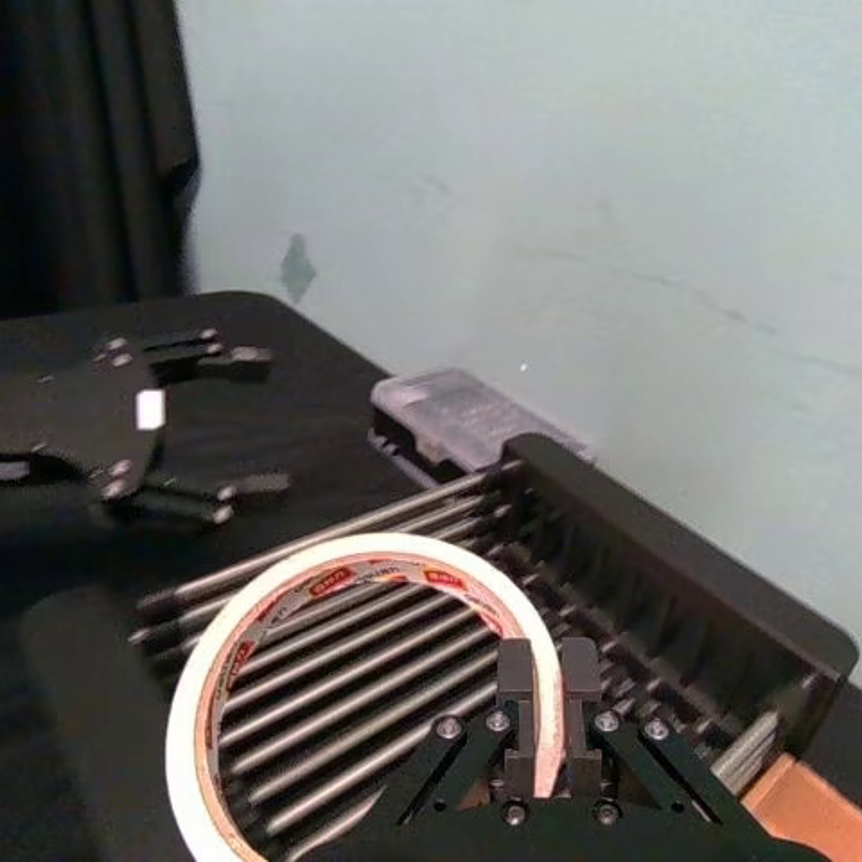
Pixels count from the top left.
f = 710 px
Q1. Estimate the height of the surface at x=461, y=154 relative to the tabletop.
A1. It's 212 mm up.

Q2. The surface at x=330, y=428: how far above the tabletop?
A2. Its height is 0 mm.

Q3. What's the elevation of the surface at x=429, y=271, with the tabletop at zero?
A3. It's 114 mm up.

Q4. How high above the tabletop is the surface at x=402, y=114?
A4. Its height is 229 mm.

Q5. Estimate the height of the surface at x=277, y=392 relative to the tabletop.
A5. It's 0 mm up.

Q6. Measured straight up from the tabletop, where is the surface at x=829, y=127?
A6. Its height is 278 mm.

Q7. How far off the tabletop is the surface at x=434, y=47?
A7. It's 281 mm up.

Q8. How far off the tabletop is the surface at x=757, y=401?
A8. It's 133 mm up.

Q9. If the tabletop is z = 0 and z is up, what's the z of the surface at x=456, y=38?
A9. Its height is 290 mm.

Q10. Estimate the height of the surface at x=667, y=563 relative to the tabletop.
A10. It's 85 mm up.

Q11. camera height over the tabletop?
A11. It's 294 mm up.

